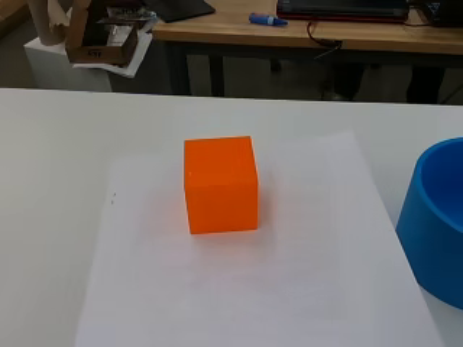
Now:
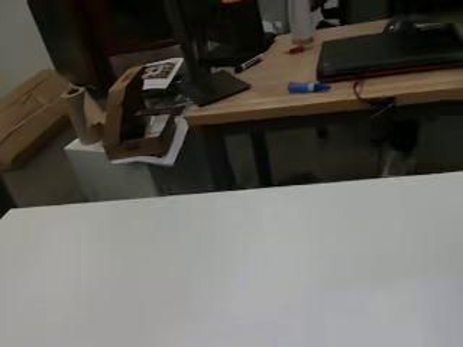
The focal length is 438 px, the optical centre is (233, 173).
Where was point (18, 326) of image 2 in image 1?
[12, 179]
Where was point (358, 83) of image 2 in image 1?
[311, 23]
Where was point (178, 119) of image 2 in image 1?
[140, 33]
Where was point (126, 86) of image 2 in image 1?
out of view
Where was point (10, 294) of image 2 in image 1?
[2, 156]
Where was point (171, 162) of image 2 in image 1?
[132, 74]
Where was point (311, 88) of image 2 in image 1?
[271, 22]
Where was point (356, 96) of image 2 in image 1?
[309, 35]
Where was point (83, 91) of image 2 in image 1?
out of view
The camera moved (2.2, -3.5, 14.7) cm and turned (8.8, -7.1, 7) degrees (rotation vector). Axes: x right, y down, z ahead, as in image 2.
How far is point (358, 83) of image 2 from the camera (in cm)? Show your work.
Match in image 1: (311, 23)
Lens distortion: small
Corrected for the turn = (311, 23) rotated by (-8.8, 7.1, -7) degrees = (349, 80)
Parallax in x = 349 - 358 = -9 px, too small to triangulate
Estimated depth ≈ 111.8 cm
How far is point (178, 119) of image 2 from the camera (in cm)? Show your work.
Match in image 1: (140, 33)
Lens distortion: small
Corrected for the turn = (140, 33) rotated by (-8.8, 7.1, -7) degrees = (186, 114)
Parallax in x = 186 - 178 = 8 px, too small to triangulate
Estimated depth ≈ 164.8 cm
